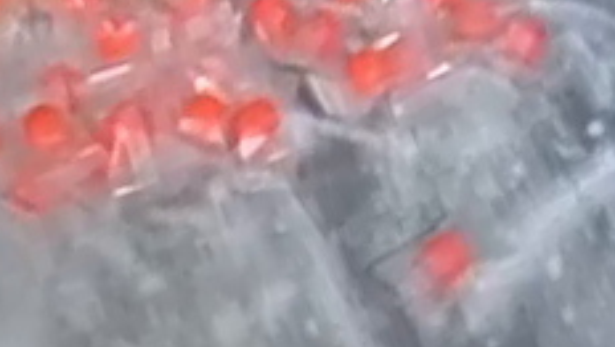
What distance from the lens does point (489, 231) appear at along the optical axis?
632 mm

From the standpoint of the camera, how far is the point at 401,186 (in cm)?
65.0

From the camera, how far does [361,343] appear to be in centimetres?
60.7

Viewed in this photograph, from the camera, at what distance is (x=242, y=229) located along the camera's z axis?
0.63m

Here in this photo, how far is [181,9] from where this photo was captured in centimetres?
67.1

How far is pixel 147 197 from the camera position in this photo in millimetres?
635

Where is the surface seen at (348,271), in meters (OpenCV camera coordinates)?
(0.017, 0.041, 0.624)

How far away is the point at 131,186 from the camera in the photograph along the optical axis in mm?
634

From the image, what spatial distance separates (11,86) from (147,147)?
7.6cm

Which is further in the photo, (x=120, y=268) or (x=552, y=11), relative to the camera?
(x=552, y=11)

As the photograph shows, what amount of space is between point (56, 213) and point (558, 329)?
0.21m

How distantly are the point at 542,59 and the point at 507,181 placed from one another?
0.218 feet

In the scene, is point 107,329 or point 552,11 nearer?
point 107,329

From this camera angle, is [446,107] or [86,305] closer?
[86,305]

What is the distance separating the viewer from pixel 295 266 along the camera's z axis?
626 mm

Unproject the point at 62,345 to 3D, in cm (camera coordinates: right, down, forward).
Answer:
(-9.8, 6.9, 59.8)

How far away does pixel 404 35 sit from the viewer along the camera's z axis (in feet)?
2.18

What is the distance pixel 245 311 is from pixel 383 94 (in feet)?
0.40

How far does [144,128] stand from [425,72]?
126 mm

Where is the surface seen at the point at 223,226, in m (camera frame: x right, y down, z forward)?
(-0.035, 0.022, 0.633)

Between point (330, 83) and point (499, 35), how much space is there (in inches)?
3.08
